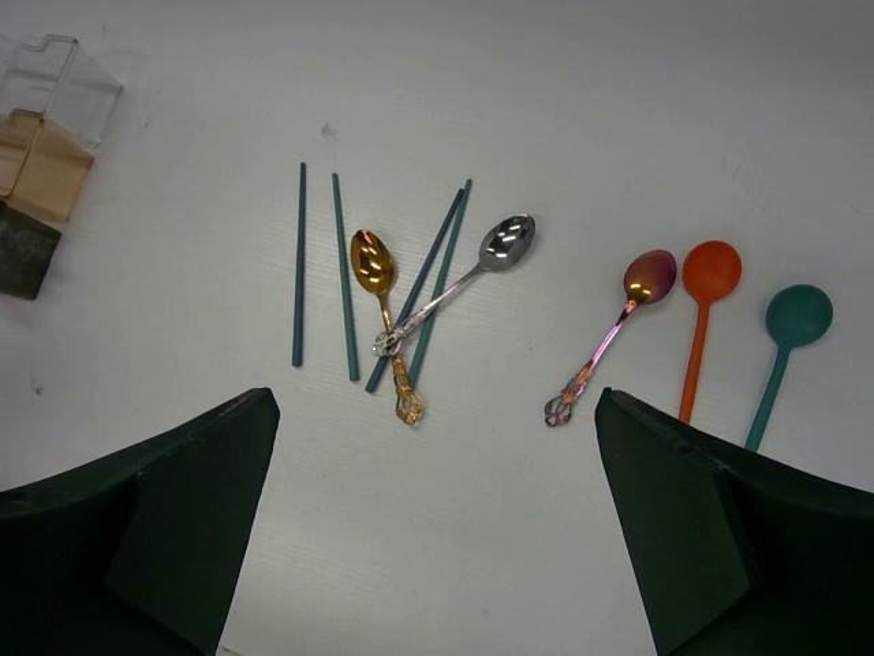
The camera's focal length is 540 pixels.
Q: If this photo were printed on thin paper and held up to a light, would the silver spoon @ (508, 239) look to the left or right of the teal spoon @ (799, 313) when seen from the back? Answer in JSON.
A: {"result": "right"}
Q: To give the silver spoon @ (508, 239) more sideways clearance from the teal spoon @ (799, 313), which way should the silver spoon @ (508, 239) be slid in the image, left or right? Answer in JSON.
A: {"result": "left"}
